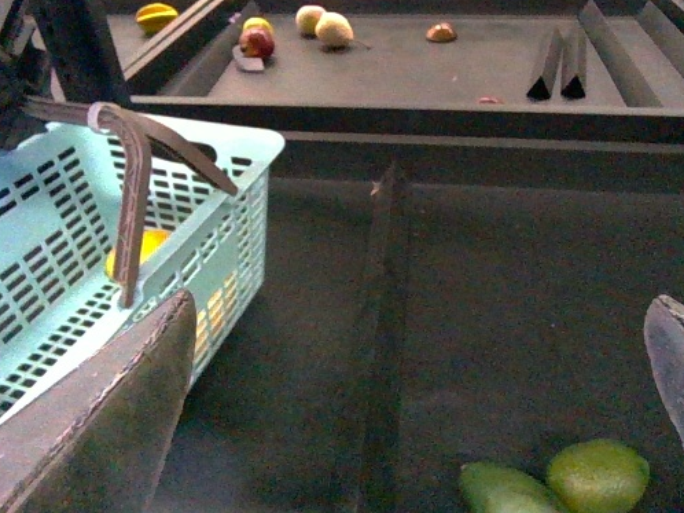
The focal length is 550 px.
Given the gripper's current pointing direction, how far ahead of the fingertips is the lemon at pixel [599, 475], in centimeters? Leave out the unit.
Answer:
18
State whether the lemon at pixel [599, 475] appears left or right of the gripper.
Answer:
right
